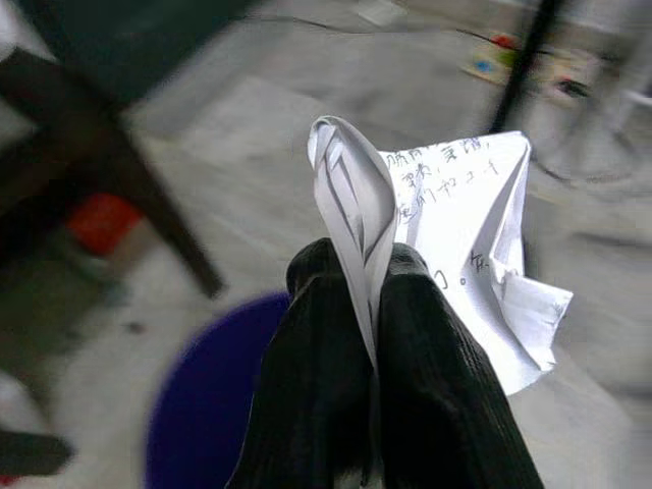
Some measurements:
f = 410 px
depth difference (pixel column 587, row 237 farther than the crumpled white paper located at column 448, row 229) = 0.684 metres
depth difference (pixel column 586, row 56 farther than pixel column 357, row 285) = 0.908 metres
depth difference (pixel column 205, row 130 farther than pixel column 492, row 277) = 0.809 metres
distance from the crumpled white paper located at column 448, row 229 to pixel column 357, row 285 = 0.062 metres
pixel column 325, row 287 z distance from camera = 0.065 metres
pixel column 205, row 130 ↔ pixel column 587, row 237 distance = 0.831 metres
